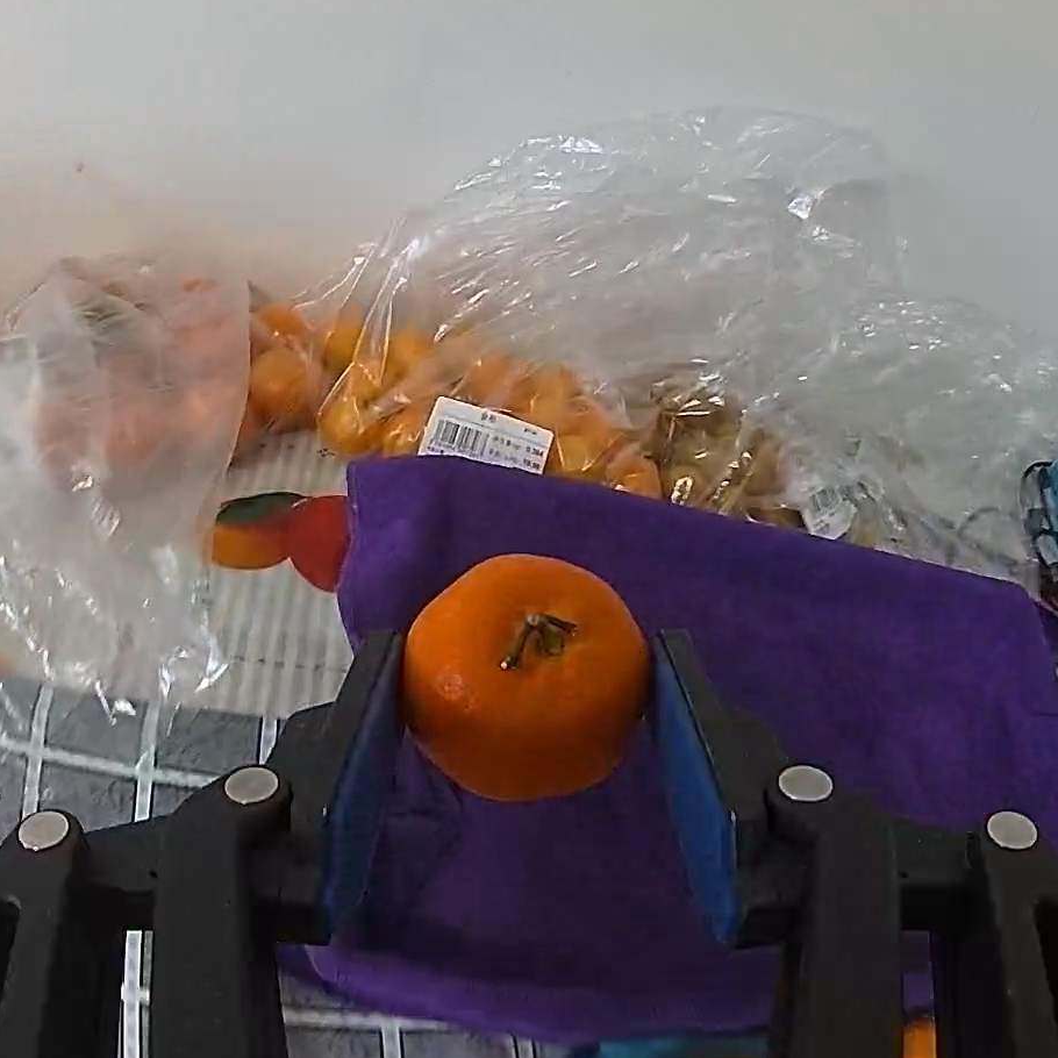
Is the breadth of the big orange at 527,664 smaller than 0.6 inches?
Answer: No
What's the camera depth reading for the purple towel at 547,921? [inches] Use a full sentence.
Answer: The distance from the camera to the purple towel at 547,921 comes out to 8 inches.
